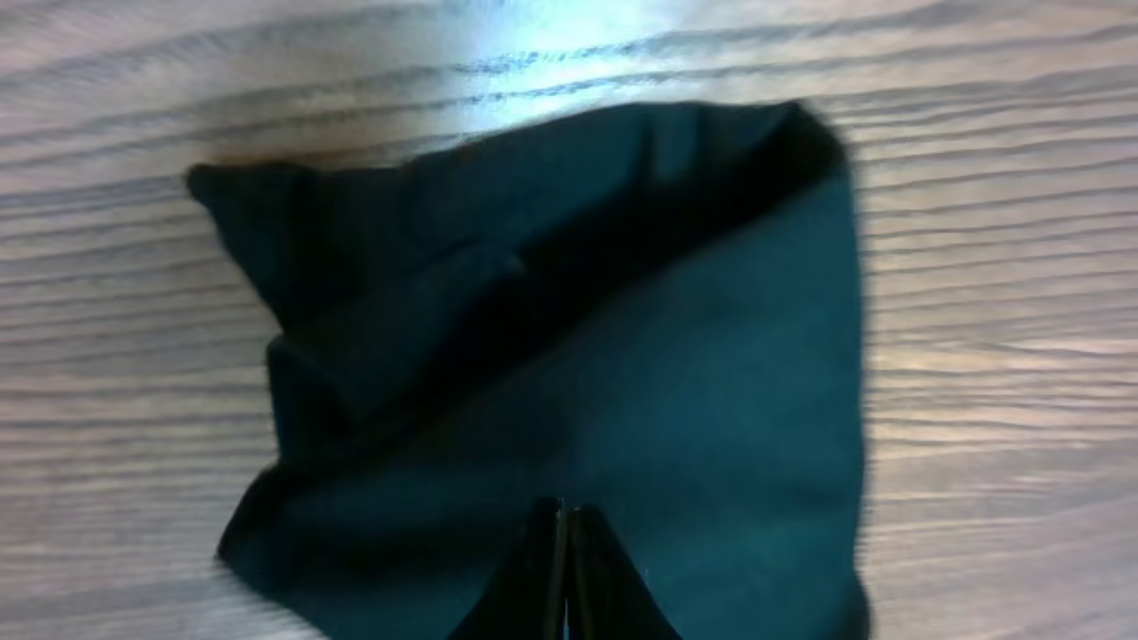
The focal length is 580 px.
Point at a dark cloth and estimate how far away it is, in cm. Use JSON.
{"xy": [713, 356], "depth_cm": 19.9}
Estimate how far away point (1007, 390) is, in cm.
24.5
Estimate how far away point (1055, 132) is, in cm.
20.9
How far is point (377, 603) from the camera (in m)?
0.196
